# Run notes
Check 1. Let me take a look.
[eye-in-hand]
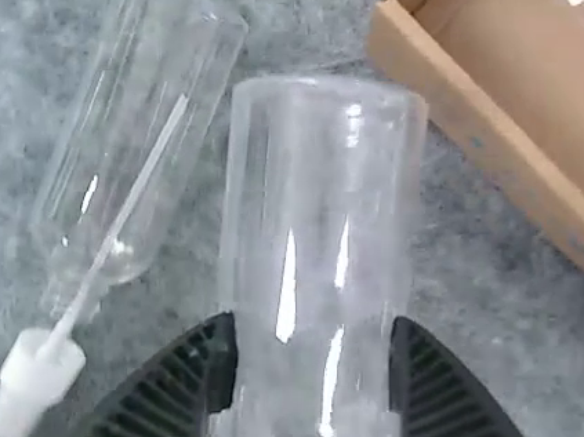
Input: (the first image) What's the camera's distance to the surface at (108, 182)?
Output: 0.238 m.
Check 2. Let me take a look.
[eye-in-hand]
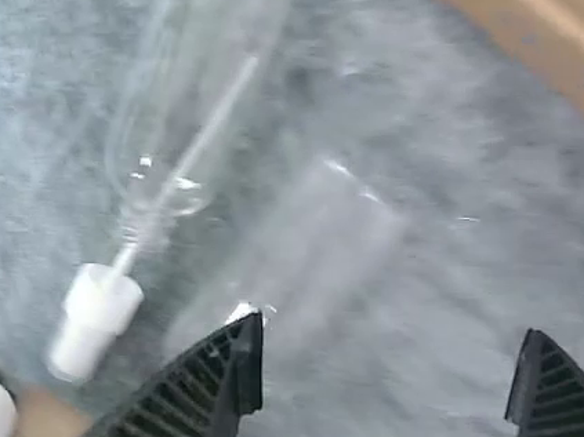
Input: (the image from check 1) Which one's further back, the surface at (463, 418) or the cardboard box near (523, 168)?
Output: The cardboard box near (523, 168).
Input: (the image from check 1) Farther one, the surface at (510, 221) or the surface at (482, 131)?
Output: The surface at (510, 221).
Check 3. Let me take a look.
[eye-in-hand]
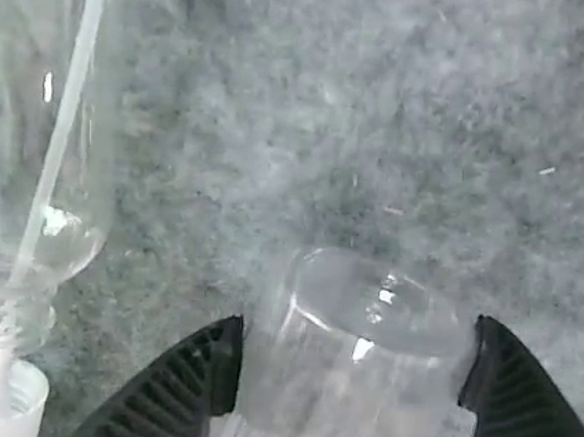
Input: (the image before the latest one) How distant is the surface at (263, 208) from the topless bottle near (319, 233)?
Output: 0.024 m.
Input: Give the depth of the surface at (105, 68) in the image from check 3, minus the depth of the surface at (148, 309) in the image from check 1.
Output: -0.087 m.
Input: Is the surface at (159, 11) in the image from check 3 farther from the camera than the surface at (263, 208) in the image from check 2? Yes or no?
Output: No.
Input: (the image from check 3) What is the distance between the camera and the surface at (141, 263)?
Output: 0.154 m.
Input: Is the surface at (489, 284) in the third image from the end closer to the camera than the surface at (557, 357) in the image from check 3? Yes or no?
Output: No.
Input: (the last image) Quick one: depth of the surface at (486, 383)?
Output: 0.110 m.
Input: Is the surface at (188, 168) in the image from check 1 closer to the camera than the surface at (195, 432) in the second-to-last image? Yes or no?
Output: No.
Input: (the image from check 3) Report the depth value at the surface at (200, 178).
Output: 0.148 m.
